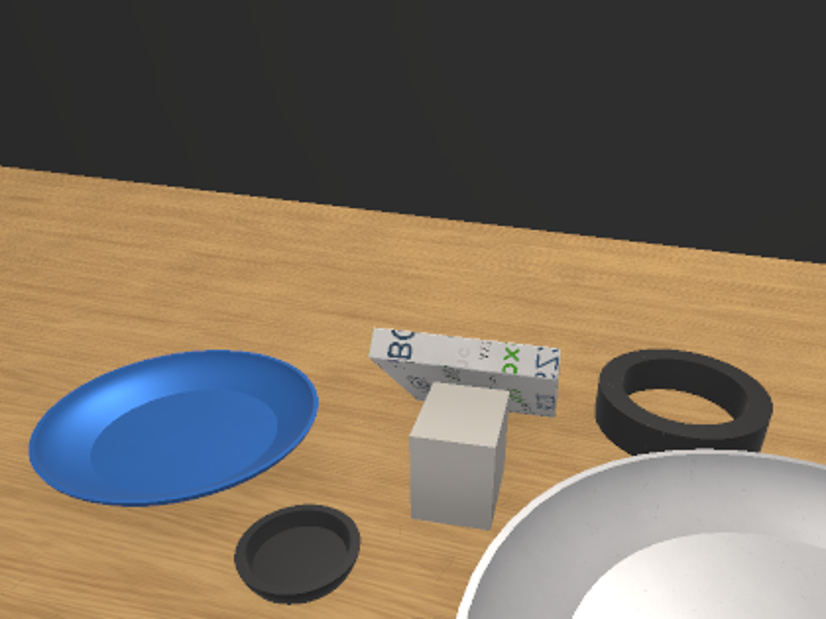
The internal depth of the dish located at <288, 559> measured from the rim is 0.8 cm.
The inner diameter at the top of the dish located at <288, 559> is 4.7 cm.
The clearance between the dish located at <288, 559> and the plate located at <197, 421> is 2.4 cm.
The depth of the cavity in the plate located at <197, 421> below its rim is 1.6 cm.
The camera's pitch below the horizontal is 25°.
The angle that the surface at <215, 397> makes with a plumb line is 89°.
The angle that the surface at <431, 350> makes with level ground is 48°.
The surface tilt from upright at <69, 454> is 63°.
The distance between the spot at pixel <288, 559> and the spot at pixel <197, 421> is 13.2 cm.
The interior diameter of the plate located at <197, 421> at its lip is 14.4 cm.
